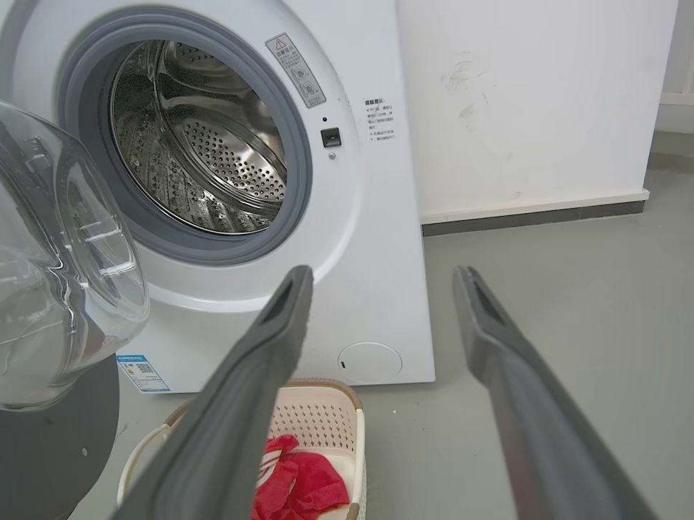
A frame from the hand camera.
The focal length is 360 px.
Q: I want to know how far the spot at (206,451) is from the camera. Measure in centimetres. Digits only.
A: 6.3
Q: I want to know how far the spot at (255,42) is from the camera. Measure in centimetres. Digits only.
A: 40.3
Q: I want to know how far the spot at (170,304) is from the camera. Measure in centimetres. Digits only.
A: 61.7
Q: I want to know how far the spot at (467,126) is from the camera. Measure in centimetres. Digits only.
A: 94.7
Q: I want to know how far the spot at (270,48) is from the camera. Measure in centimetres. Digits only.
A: 40.3
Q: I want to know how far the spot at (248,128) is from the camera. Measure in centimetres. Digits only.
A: 83.9
